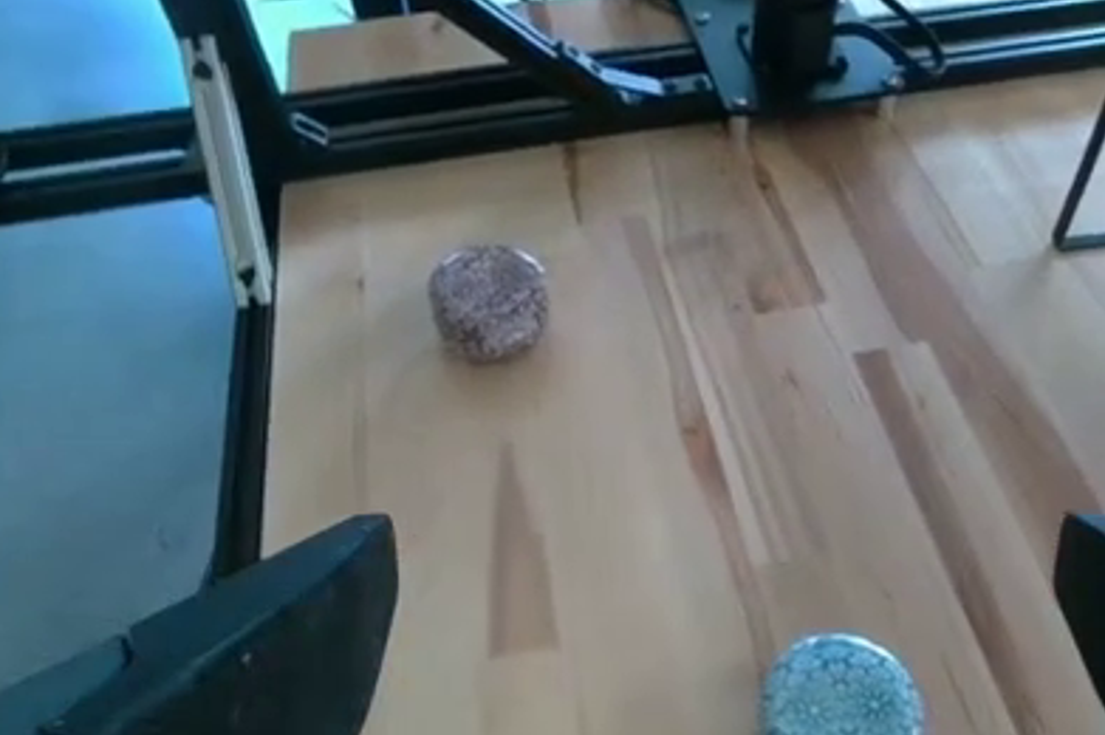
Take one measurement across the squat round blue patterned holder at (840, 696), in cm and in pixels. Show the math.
True size: about 6.2 cm
Edges: (761, 722), (922, 722)
Size in the image = 922 - 761 = 161 px
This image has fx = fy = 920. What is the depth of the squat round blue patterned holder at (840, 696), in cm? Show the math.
Depth = focal length * true size / size in the image = 920 * 6.2 / 161 = 35.4 cm
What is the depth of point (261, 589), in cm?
8.2
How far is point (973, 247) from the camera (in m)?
0.562
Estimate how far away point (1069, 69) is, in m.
0.669
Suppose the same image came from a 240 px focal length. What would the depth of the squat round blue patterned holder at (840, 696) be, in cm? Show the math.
Depth = focal length * true size / size in the image = 240 * 6.2 / 161 = 9.2 cm
